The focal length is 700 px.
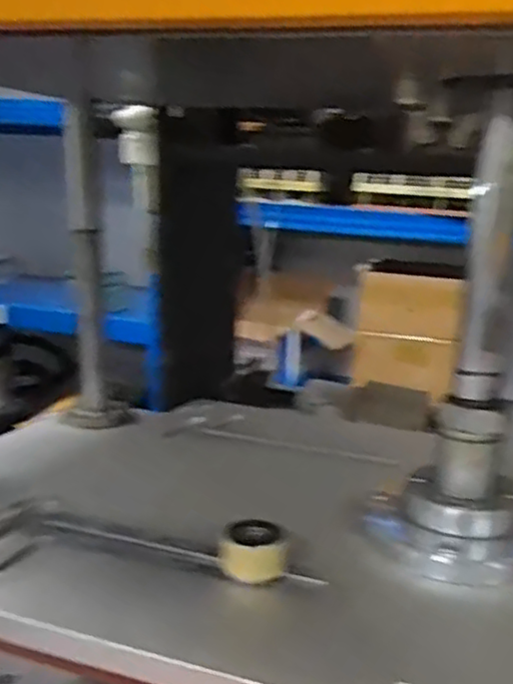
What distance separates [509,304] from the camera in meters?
1.630

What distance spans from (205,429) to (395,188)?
4.255 feet

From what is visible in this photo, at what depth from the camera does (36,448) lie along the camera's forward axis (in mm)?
604

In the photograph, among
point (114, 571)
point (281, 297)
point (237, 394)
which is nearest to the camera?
point (114, 571)

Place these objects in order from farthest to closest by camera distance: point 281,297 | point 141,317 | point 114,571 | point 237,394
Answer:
1. point 281,297
2. point 237,394
3. point 141,317
4. point 114,571

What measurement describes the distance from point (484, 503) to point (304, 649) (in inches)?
6.17

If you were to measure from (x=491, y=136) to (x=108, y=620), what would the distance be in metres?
0.332

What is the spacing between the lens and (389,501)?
1.500 feet

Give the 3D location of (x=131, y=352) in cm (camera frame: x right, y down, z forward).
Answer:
(-12.0, 1.2, 70.2)

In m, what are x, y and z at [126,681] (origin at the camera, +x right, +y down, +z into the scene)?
(-0.061, 0.160, 0.322)

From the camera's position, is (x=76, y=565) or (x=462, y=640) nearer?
(x=462, y=640)

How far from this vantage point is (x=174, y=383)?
2.482 feet

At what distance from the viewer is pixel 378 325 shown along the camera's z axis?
1750mm

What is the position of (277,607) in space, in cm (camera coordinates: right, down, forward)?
(1.1, 14.4, 36.6)

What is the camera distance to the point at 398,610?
35.5 centimetres

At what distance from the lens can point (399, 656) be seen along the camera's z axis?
12.56 inches

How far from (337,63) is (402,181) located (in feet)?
3.660

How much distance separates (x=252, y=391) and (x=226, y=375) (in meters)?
0.048

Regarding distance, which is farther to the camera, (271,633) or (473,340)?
(473,340)

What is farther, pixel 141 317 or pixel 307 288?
pixel 307 288

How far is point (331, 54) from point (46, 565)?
1.625ft

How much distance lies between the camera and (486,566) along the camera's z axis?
0.404 meters

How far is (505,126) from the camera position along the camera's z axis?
15.19 inches
